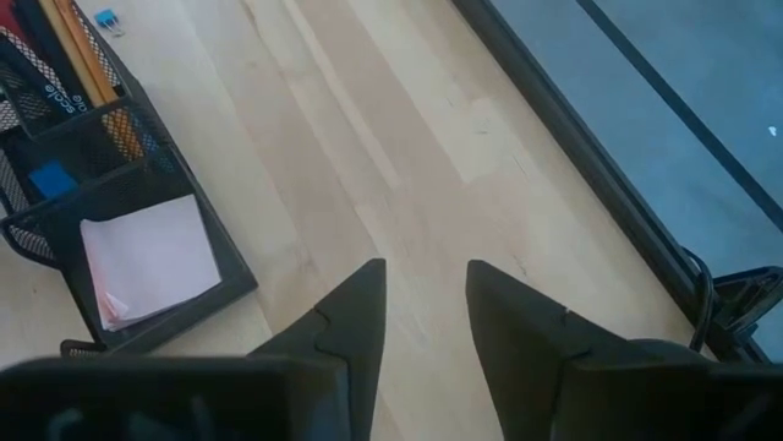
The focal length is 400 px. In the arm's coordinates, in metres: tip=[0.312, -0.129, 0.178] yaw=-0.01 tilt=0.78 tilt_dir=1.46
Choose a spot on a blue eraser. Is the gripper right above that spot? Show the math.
Blue eraser: at (50, 178)
Spot straight below the gripper: (381, 352)
Error right in the image ~ -0.225 m
Error up in the image ~ 0.104 m
Image right, in the arm's axes = (cos(yaw), sin(yaw)) = (cos(-0.01), sin(-0.01)) = (1.000, -0.010)
Image up, in the arm's axes = (-sin(yaw), cos(yaw)) = (0.010, 1.000)
Move = error right * image right + error up * image up = -0.225 * (1.000, -0.010) + 0.104 * (0.010, 1.000) = (-0.224, 0.106) m
Goal = tip + move = (0.312, -0.129) + (-0.224, 0.106) = (0.088, -0.023) m
Length of the move = sqrt((-0.224)**2 + 0.106**2) = 0.248 m
Lined up (within 0.02 m)? 0.248 >= 0.02, so no
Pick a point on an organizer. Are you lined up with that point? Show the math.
Organizer: at (110, 145)
Spot straight below the gripper: (381, 352)
Error right in the image ~ -0.174 m
Error up in the image ~ 0.113 m
Image right, in the arm's axes = (cos(yaw), sin(yaw)) = (cos(-0.01), sin(-0.01)) = (1.000, -0.010)
Image up, in the arm's axes = (-sin(yaw), cos(yaw)) = (0.010, 1.000)
Move = error right * image right + error up * image up = -0.174 * (1.000, -0.010) + 0.113 * (0.010, 1.000) = (-0.173, 0.115) m
Goal = tip + move = (0.312, -0.129) + (-0.173, 0.115) = (0.139, -0.014) m
Length of the move = sqrt((-0.173)**2 + 0.115**2) = 0.208 m
Lined up (within 0.02 m)? 0.208 >= 0.02, so no
